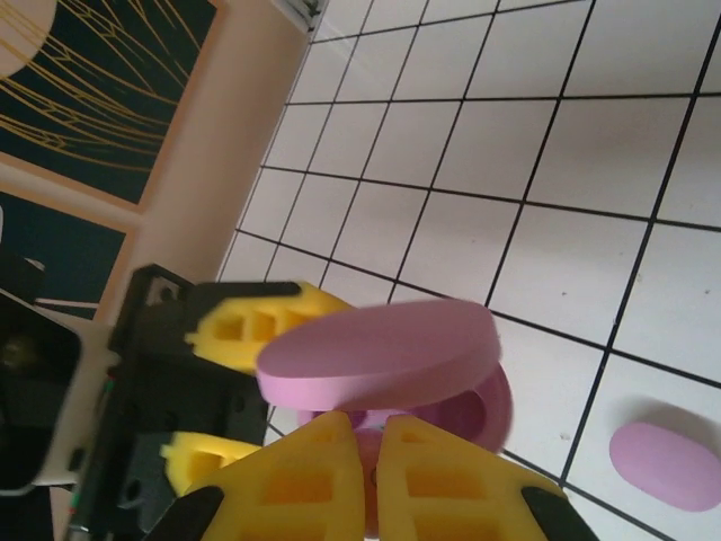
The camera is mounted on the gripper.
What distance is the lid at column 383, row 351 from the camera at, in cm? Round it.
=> The camera is 10 cm from the lid at column 383, row 351.
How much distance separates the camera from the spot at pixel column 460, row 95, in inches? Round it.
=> 18 in or so.
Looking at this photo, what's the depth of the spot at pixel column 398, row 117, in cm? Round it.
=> Close to 51 cm.
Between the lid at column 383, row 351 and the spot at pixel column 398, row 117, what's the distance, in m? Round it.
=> Around 0.46 m.
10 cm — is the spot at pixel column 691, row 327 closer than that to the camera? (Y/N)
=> N
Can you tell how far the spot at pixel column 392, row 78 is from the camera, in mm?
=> 532 mm, roughly.
